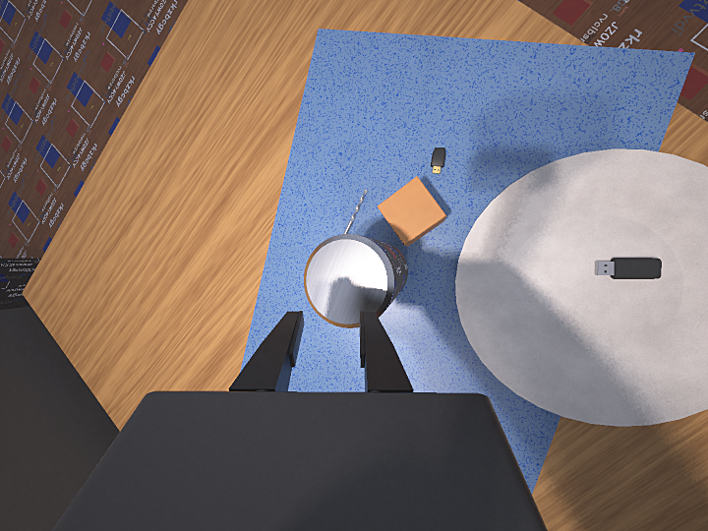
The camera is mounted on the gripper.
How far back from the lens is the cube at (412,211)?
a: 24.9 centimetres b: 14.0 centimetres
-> a
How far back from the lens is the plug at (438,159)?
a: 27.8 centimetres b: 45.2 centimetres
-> a
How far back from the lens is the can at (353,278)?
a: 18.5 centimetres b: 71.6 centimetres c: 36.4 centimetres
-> a
